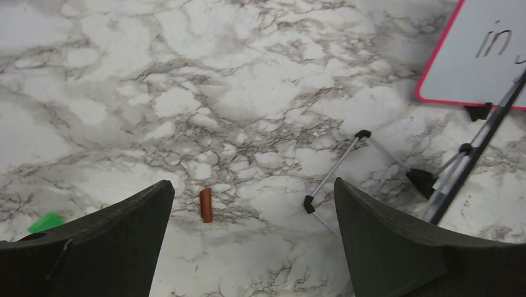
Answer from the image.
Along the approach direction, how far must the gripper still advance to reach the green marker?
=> Along where the gripper points, the separation between its tips and the green marker is 4.2 cm.
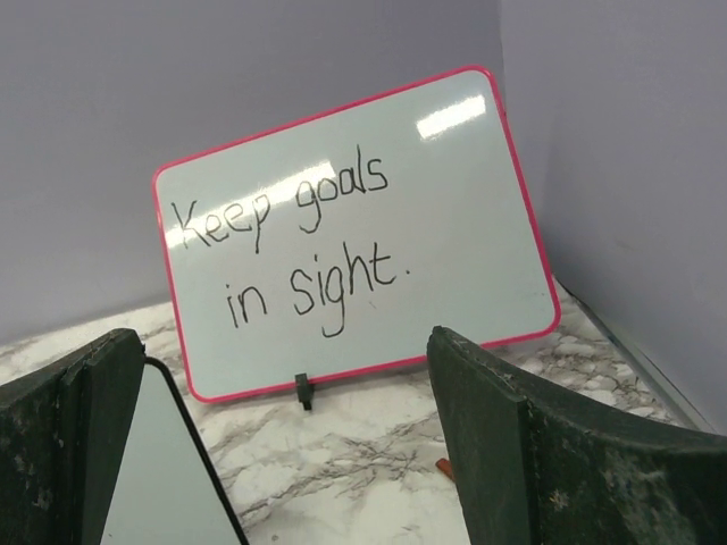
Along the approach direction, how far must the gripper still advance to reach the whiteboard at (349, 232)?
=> Along where the gripper points, the separation between its tips and the whiteboard at (349, 232) is 31.1 cm.
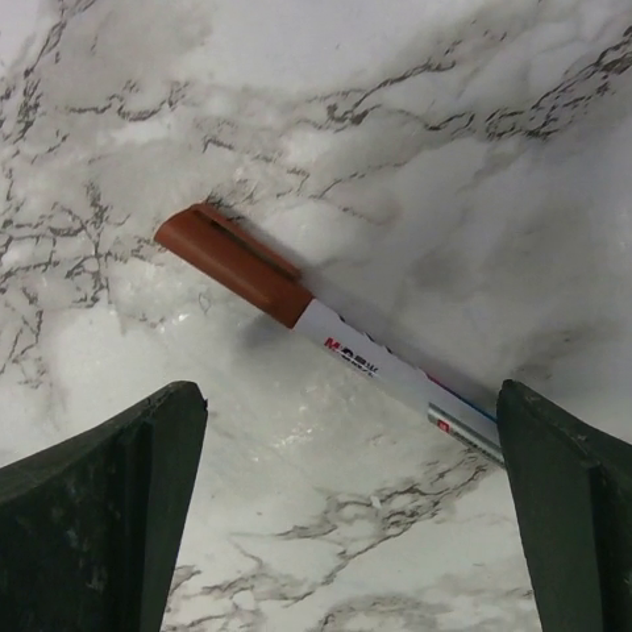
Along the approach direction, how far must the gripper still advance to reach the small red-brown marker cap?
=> Along where the gripper points, the separation between its tips and the small red-brown marker cap is 2.8 cm.
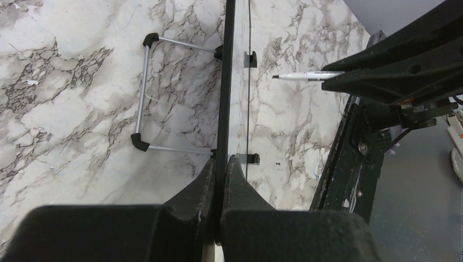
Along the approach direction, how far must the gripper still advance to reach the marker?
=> Along where the gripper points, the separation between its tips and the marker is 12.3 cm.
